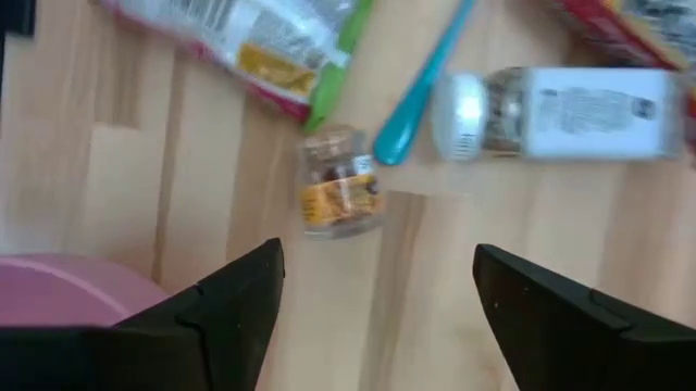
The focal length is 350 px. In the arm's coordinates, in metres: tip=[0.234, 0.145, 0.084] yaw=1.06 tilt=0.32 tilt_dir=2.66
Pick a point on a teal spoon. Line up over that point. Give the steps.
Teal spoon: pixel (419, 85)
Where the gripper would land: (370, 227)
Error right in the picture: about 0.027 m
Error up in the picture: about 0.078 m
Picture right, in the arm's axes = (cos(yaw), sin(yaw)) = (cos(1.06), sin(1.06)) = (0.489, 0.872)
Picture up, in the arm's axes = (-sin(yaw), cos(yaw)) = (-0.872, 0.489)
Move = error right * picture right + error up * picture up = 0.027 * (0.489, 0.872) + 0.078 * (-0.872, 0.489) = (-0.055, 0.062) m
Goal = tip + move = (0.234, 0.145) + (-0.055, 0.062) = (0.179, 0.207) m
Length of the move = sqrt((-0.055)^2 + 0.062^2) = 0.083 m
Lined up already (within 0.02 m)? 0.083 >= 0.02, so no
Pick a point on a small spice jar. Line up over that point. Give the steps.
Small spice jar: pixel (339, 193)
Where the gripper would land: (370, 227)
Error right in the picture: about -0.016 m
Error up in the picture: about 0.017 m
Picture right, in the arm's axes = (cos(yaw), sin(yaw)) = (cos(1.06), sin(1.06)) = (0.489, 0.872)
Picture up, in the arm's axes = (-sin(yaw), cos(yaw)) = (-0.872, 0.489)
Move = error right * picture right + error up * picture up = -0.016 * (0.489, 0.872) + 0.017 * (-0.872, 0.489) = (-0.023, -0.006) m
Goal = tip + move = (0.234, 0.145) + (-0.023, -0.006) = (0.211, 0.139) m
Length of the move = sqrt((-0.023)^2 + (-0.006)^2) = 0.024 m
Lined up already (within 0.02 m)? 0.024 >= 0.02, so no
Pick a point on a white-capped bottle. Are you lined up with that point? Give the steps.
White-capped bottle: pixel (566, 113)
Where the gripper would land: (370, 227)
Error right in the picture: about 0.087 m
Error up in the picture: about 0.055 m
Picture right, in the arm's axes = (cos(yaw), sin(yaw)) = (cos(1.06), sin(1.06)) = (0.489, 0.872)
Picture up, in the arm's axes = (-sin(yaw), cos(yaw)) = (-0.872, 0.489)
Move = error right * picture right + error up * picture up = 0.087 * (0.489, 0.872) + 0.055 * (-0.872, 0.489) = (-0.005, 0.103) m
Goal = tip + move = (0.234, 0.145) + (-0.005, 0.103) = (0.229, 0.248) m
Length of the move = sqrt((-0.005)^2 + 0.103^2) = 0.103 m
Lined up (within 0.02 m)? 0.103 >= 0.02, so no
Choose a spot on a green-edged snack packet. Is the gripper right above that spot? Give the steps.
Green-edged snack packet: pixel (245, 49)
Where the gripper would land: (370, 227)
Error right in the picture: about -0.061 m
Error up in the picture: about 0.086 m
Picture right, in the arm's axes = (cos(yaw), sin(yaw)) = (cos(1.06), sin(1.06)) = (0.489, 0.872)
Picture up, in the arm's axes = (-sin(yaw), cos(yaw)) = (-0.872, 0.489)
Move = error right * picture right + error up * picture up = -0.061 * (0.489, 0.872) + 0.086 * (-0.872, 0.489) = (-0.105, -0.011) m
Goal = tip + move = (0.234, 0.145) + (-0.105, -0.011) = (0.129, 0.134) m
Length of the move = sqrt((-0.105)^2 + (-0.011)^2) = 0.106 m
Lined up (within 0.02 m)? 0.106 >= 0.02, so no
